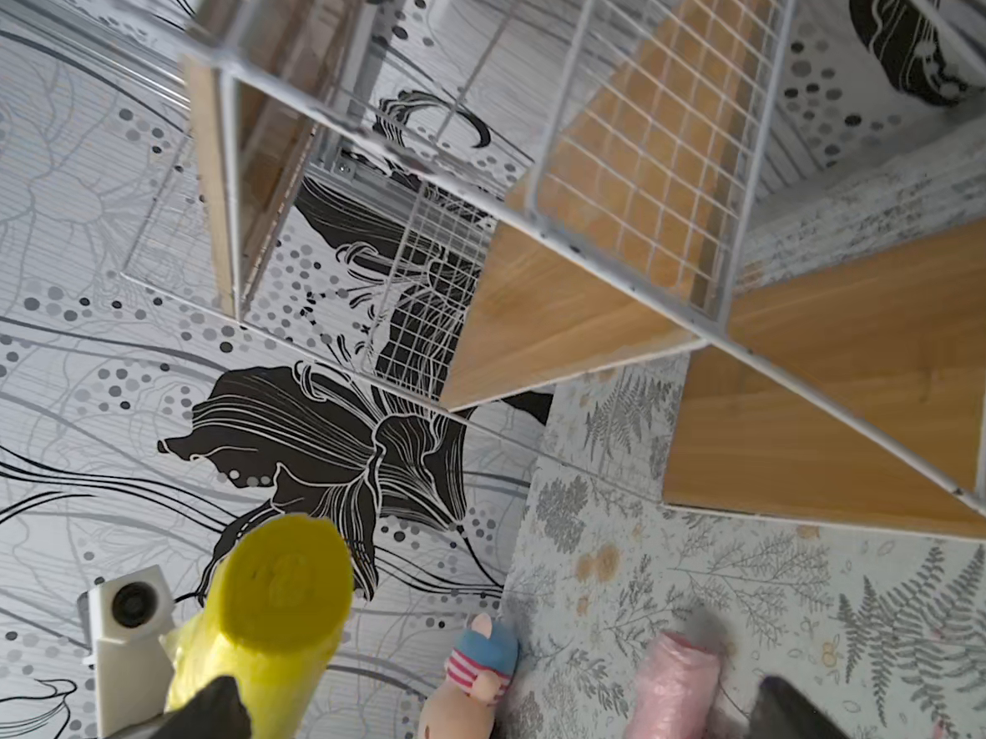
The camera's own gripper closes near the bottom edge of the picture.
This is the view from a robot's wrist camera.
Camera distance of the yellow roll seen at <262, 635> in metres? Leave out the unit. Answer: 0.169
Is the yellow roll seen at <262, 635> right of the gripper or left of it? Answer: left
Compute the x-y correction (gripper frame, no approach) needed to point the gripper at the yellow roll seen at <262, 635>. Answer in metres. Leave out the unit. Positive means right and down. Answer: (-0.071, 0.050)
